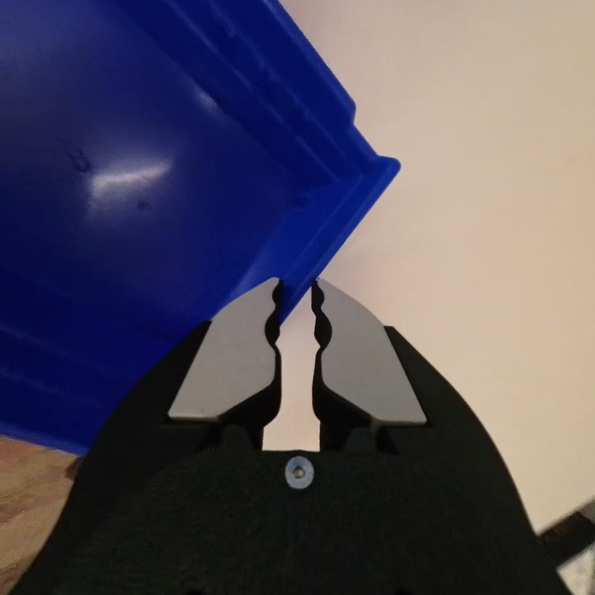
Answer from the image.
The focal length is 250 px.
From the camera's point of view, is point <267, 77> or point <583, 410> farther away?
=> point <583, 410>
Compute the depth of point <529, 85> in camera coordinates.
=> 23.2cm
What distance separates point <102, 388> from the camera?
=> 16.4cm
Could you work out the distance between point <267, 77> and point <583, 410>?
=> 68.4cm
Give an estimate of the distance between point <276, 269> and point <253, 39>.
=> 11.3cm
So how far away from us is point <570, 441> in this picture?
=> 46.6cm
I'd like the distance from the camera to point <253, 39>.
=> 11.5cm
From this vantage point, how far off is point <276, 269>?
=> 16.7cm
